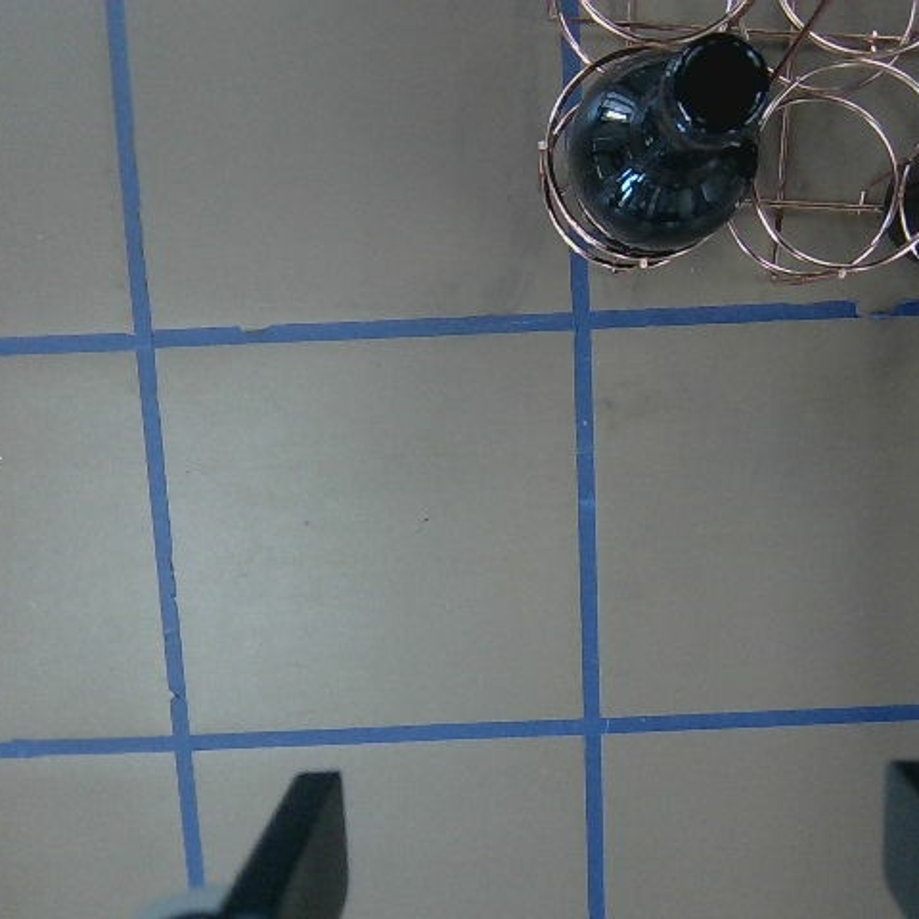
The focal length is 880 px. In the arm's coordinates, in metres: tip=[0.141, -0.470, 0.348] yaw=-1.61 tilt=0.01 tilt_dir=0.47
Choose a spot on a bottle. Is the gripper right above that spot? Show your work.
Bottle: at (667, 186)
Where the gripper would land: (567, 508)
Offset right in the picture ≈ 0.033 m
Offset up in the picture ≈ 0.139 m
Picture right, in the arm's axes = (cos(yaw), sin(yaw)) = (cos(-1.61), sin(-1.61)) = (-0.039, -0.999)
Picture up, in the arm's axes = (-sin(yaw), cos(yaw)) = (0.999, -0.039)
Move = offset right * picture right + offset up * picture up = 0.033 * (-0.039, -0.999) + 0.139 * (0.999, -0.039) = (0.138, -0.038) m
New position = tip + move = (0.141, -0.470) + (0.138, -0.038) = (0.279, -0.508) m
Length of the move = sqrt(0.138^2 + (-0.038)^2) = 0.143 m
Lined up (within 0.02 m)? 0.143 >= 0.02, so no
